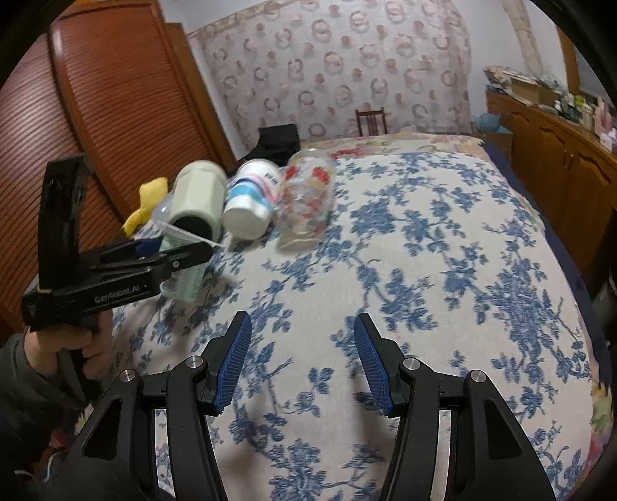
Tell me the distance between the camera and pixel column 223, row 328.
(a) 18.9 cm
(b) 12.9 cm
a
Does pixel column 385, row 131 lie beyond 80 cm of the camera?
(a) Yes
(b) No
a
Depth reading at pixel column 307, row 78?
(a) 157.6 cm
(b) 309.0 cm
a
Using depth, how far is pixel column 118, row 176 from pixel column 223, row 328?
(a) 243.0 cm
(b) 94.9 cm
(c) 151.8 cm
b
At what distance from the camera does pixel column 348, row 70 appear?
(a) 283.9 cm
(b) 145.1 cm
b
How far is pixel column 324, row 181 away from pixel column 102, row 320?
(a) 113.9 cm
(b) 42.6 cm
(c) 69.7 cm
(d) 26.1 cm
d
Need the farther of pixel column 102, row 320 and pixel column 324, row 181 from the camera.
(a) pixel column 102, row 320
(b) pixel column 324, row 181
b
